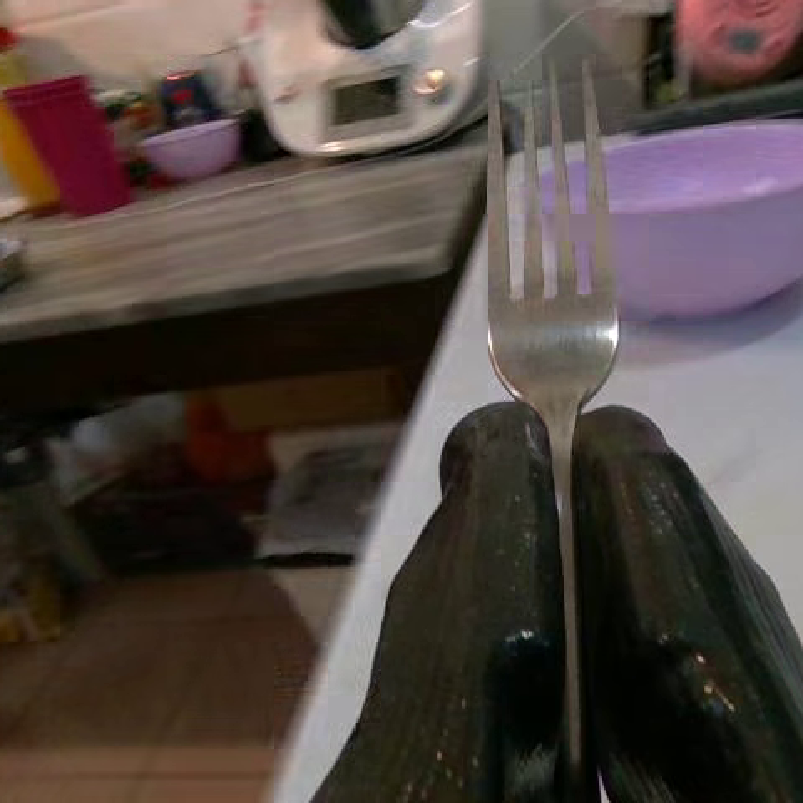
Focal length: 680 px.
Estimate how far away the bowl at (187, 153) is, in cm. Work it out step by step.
True span ≈ 11.8 cm
Edge pixels: (151, 162), (237, 142)
Apparent span = √((237 - 151)² + (162 - 142)²) = 88 px
Distance from the camera = focal length × true span / apparent span = 680 × 11.8 / 88 = 91.2 cm
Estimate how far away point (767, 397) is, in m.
0.25
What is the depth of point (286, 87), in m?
0.84
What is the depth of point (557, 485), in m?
0.10
